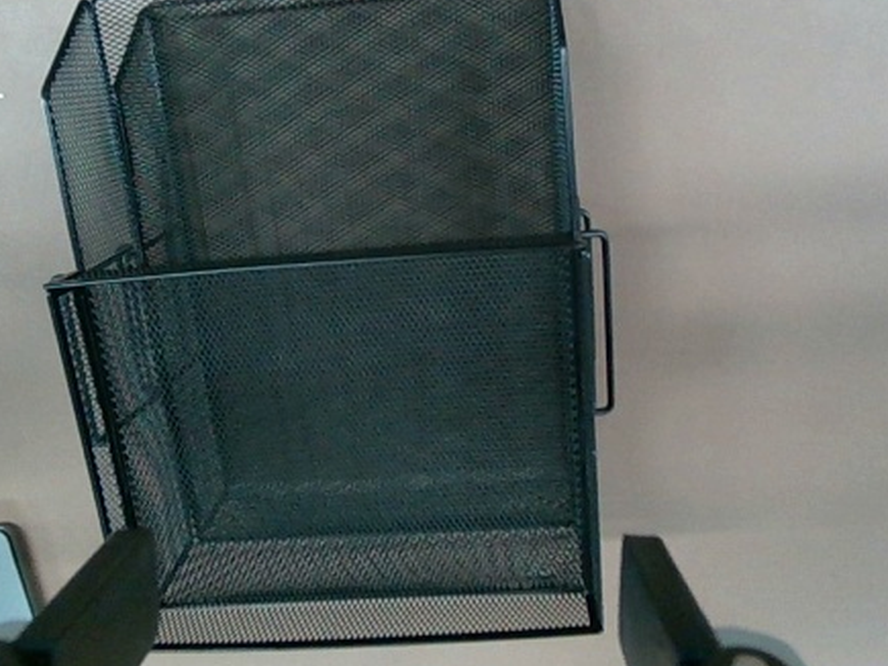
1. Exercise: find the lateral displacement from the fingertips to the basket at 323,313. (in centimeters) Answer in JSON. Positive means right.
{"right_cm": -6.7}
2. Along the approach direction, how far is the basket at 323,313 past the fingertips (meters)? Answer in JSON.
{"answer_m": 0.351}
